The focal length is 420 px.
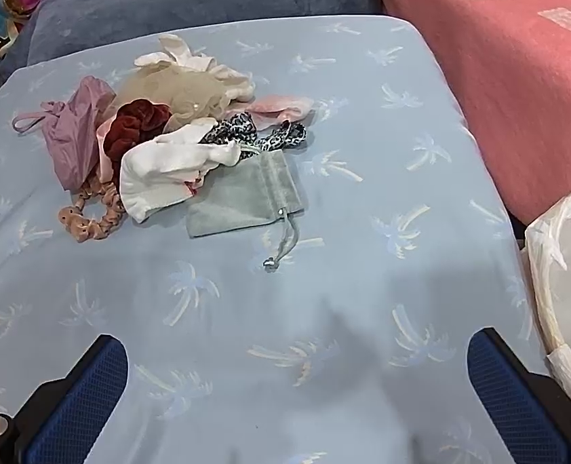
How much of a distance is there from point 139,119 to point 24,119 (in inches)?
11.36

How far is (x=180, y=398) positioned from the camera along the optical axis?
0.834 ft

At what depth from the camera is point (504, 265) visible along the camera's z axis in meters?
0.29

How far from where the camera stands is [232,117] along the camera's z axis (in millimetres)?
380

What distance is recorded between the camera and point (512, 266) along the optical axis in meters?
0.29

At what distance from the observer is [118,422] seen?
0.804 feet

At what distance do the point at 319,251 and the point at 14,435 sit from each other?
0.26 metres

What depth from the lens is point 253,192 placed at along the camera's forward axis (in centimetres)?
34.7

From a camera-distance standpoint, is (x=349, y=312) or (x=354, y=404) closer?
(x=354, y=404)

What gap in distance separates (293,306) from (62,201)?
258 millimetres

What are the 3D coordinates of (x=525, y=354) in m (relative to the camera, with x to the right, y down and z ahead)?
(0.165, 0.087, 0.245)

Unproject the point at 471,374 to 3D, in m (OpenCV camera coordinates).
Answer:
(0.054, 0.042, 0.108)

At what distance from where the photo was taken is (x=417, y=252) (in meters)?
0.30

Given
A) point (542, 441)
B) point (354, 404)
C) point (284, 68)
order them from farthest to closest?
1. point (284, 68)
2. point (354, 404)
3. point (542, 441)

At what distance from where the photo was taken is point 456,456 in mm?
215

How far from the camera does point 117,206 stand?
0.34 metres

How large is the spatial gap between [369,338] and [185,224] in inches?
6.86

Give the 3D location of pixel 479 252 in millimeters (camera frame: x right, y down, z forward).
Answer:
(150, 16, 298)

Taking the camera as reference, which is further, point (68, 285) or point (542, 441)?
point (68, 285)

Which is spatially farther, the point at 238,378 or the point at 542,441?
the point at 238,378

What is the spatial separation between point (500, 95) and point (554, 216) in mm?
281

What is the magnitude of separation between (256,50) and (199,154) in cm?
23.4

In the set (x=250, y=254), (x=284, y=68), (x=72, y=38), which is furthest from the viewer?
(x=72, y=38)
